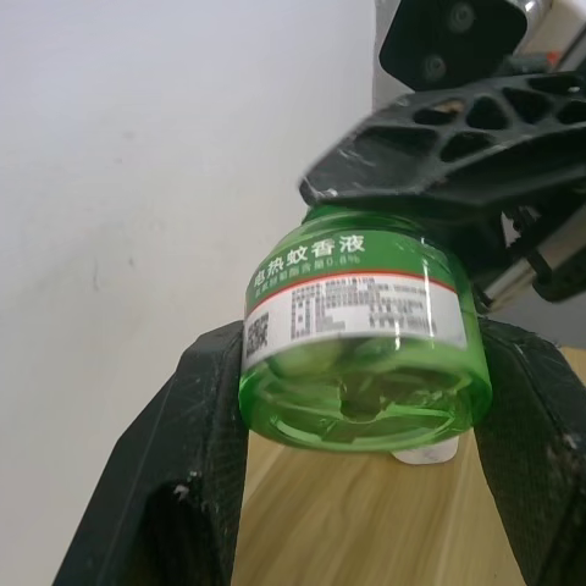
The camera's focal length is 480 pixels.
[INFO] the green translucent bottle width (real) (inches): 1.5
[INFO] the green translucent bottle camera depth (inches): 2.6
